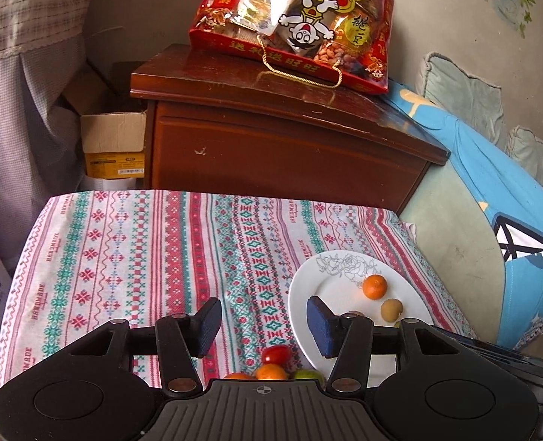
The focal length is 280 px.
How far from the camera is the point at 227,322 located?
25.4 cm

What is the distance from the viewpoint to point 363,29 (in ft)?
1.395

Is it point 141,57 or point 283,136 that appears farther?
point 141,57

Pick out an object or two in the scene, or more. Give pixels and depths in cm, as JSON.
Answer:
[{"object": "red festive snack gift bag", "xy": [298, 26], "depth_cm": 41.3}, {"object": "cross-stitch-patterned cloth", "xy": [152, 255], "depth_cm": 28.9}]

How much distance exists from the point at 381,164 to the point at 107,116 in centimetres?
46.2

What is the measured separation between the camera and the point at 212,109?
0.312 metres

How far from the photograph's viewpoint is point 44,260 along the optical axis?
229mm

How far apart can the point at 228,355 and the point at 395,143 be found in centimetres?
35.3

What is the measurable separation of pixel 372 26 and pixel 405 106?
18.5 cm

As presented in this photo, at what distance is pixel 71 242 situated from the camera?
260 mm

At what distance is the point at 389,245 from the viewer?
0.424 meters

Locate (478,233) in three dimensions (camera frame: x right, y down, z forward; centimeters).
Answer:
(32.0, 1.6, 34.7)

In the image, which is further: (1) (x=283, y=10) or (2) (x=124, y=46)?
(2) (x=124, y=46)

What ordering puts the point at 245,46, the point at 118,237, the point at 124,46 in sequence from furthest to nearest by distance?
the point at 124,46 > the point at 245,46 > the point at 118,237

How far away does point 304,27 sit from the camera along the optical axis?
1.363ft

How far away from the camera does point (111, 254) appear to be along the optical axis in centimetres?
27.1

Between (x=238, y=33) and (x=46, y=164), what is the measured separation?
41.2 centimetres

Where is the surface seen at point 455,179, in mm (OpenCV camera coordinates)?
(312, -73, 398)
